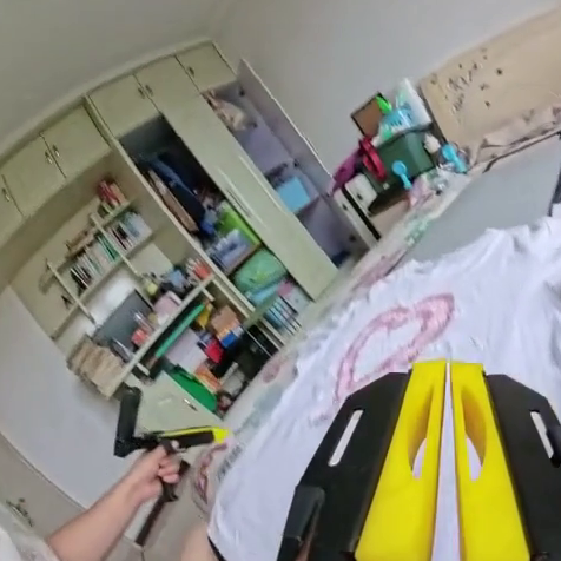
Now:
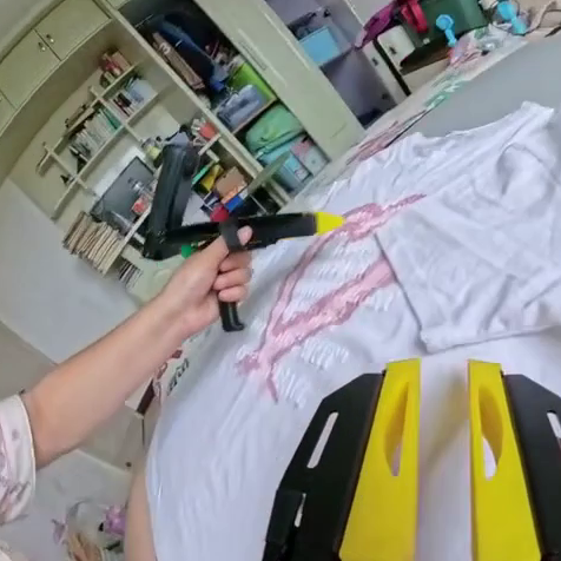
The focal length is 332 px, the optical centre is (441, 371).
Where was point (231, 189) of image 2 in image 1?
[225, 326]
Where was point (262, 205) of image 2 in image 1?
[256, 340]
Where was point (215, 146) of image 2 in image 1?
[209, 286]
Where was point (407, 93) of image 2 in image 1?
[377, 234]
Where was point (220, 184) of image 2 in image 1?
[215, 321]
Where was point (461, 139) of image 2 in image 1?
[449, 259]
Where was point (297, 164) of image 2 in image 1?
[283, 304]
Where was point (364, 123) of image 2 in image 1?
[339, 263]
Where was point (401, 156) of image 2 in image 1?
[407, 276]
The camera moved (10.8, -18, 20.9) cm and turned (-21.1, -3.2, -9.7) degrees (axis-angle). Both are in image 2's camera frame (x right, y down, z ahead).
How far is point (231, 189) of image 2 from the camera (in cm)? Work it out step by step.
Same point in image 1: (225, 326)
Lens distortion: too large to triangulate
Depth ≈ 247.3 cm
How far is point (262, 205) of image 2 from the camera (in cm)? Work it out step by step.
Same point in image 1: (256, 340)
Lens distortion: too large to triangulate
Depth ≈ 256.0 cm
